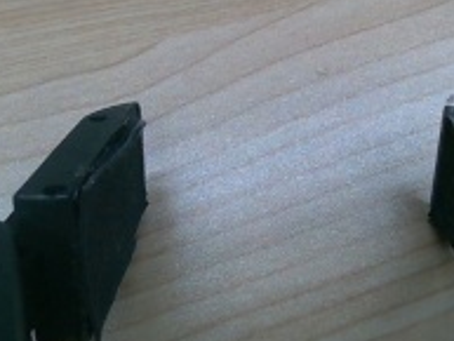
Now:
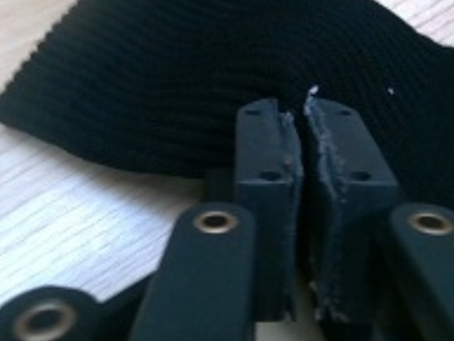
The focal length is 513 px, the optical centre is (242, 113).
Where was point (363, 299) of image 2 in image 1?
on the gripper
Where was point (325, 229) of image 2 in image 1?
on the gripper
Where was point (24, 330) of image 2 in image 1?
on the gripper
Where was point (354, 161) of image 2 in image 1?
on the gripper
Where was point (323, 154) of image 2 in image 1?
on the gripper
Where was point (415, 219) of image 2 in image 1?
on the gripper
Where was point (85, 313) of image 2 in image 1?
on the gripper
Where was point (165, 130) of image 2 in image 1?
out of view
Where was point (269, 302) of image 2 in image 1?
on the gripper
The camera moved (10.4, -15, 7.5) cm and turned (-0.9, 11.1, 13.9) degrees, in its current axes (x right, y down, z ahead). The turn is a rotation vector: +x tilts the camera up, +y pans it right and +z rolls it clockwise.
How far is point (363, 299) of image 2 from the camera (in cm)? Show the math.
Same point in image 1: it moves with the camera, so can't triangulate
Depth ~ 7.8 cm
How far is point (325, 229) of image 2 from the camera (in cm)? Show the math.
Same point in image 1: it moves with the camera, so can't triangulate
Depth ~ 8.0 cm
